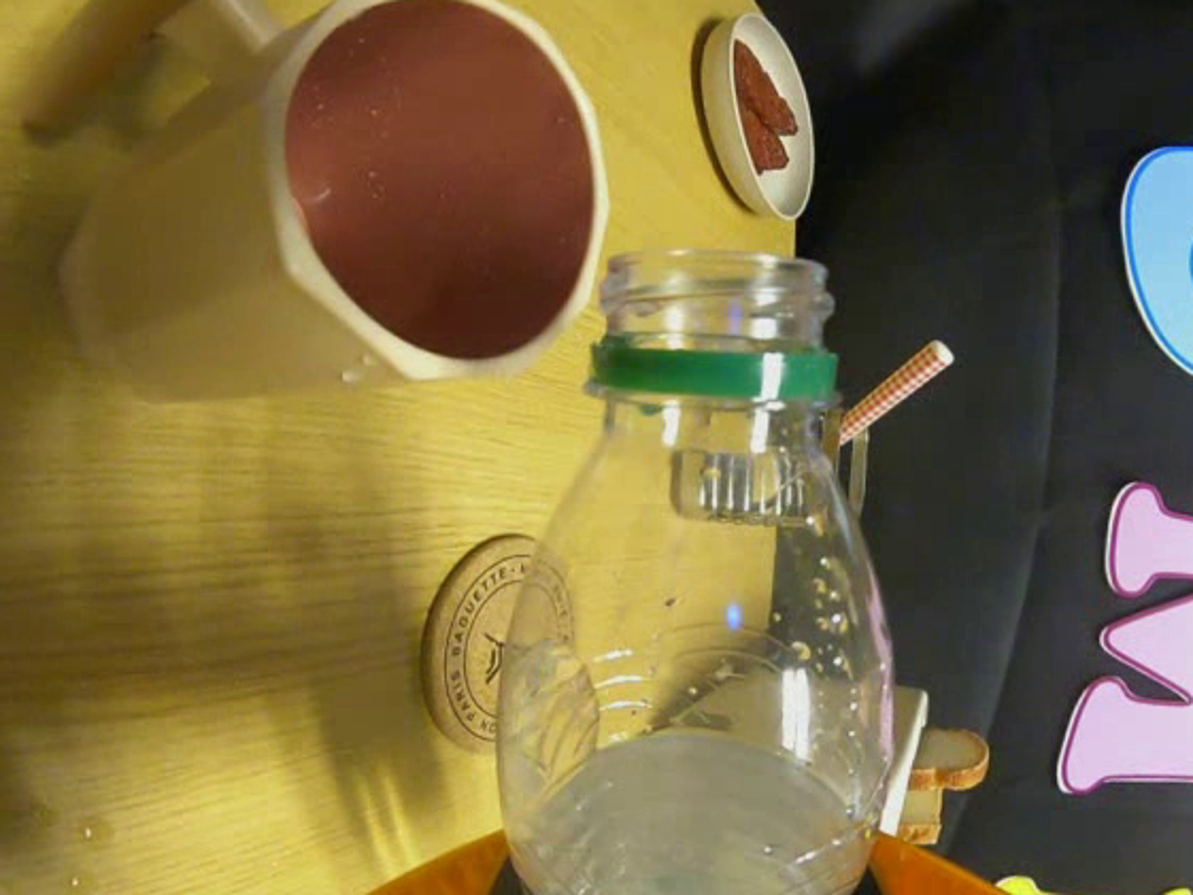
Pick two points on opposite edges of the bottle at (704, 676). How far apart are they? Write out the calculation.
True size ≈ 5.9 cm
Opposite edges: (500, 702), (890, 654)
Apparent size = √((890 − 500)² + (702 − 654)²) = 393 px
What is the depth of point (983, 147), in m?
0.543
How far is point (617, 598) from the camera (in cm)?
9.1
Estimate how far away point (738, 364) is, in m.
0.085
